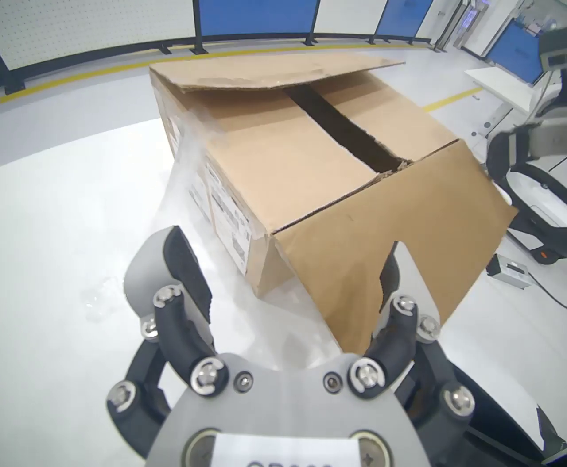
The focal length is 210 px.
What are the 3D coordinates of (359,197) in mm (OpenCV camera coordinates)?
(56, -29, 167)

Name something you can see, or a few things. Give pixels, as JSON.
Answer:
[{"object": "white side labels", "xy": [226, 216]}]

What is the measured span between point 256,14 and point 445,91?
2692mm

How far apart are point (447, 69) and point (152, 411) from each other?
5.361m

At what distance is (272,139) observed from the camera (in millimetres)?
183

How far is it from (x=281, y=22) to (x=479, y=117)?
9.114 feet

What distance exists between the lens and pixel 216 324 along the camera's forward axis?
0.811 ft

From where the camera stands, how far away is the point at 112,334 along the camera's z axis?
22.1 centimetres

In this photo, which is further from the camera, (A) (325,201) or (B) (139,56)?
(B) (139,56)

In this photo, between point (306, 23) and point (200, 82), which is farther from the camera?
point (306, 23)

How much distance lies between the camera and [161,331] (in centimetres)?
7.0

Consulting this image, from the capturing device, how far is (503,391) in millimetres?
867

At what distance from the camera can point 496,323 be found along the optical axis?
3.404 feet

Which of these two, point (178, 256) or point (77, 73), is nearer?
point (178, 256)

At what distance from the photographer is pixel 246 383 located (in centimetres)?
6.1

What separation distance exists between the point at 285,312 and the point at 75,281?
0.258m

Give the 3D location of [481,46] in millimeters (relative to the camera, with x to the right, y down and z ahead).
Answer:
(3989, -3905, 3819)

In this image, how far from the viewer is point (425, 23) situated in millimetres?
3441
